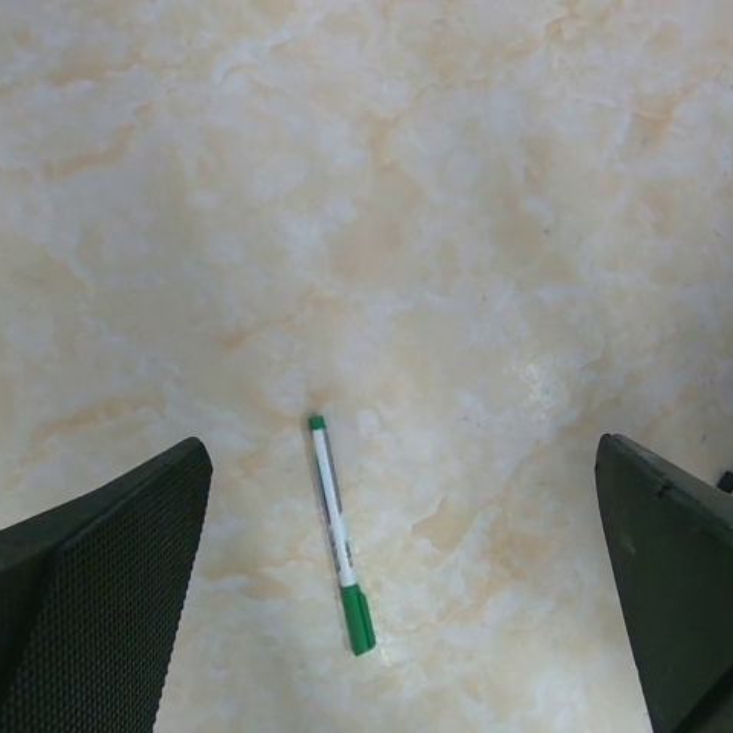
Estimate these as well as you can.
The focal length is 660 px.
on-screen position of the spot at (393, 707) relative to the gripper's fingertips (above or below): below
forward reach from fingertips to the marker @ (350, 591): 2.7 inches
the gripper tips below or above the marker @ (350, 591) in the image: above
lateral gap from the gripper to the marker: 1.2 inches to the left
